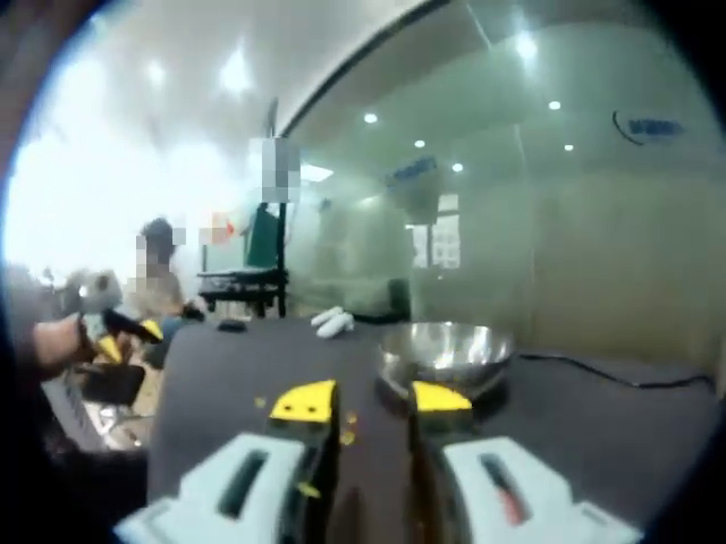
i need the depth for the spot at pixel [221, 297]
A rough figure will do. 1589 millimeters
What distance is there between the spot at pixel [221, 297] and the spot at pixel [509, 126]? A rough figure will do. 1997 millimeters
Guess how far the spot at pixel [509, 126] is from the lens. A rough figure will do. 478 millimeters
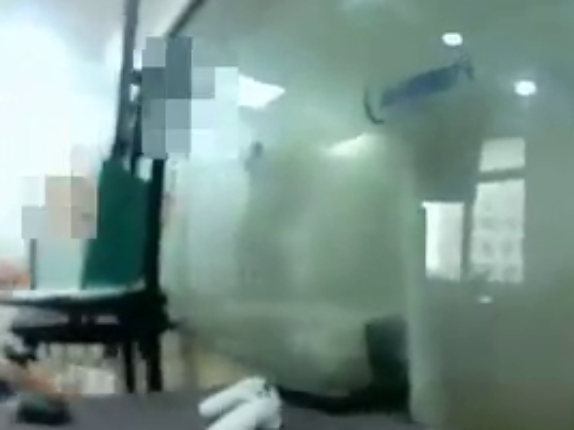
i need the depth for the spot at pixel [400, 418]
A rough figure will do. 629 millimeters
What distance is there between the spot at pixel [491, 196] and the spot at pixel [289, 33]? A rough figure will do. 795 millimeters
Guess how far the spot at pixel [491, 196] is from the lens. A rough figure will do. 573 millimeters
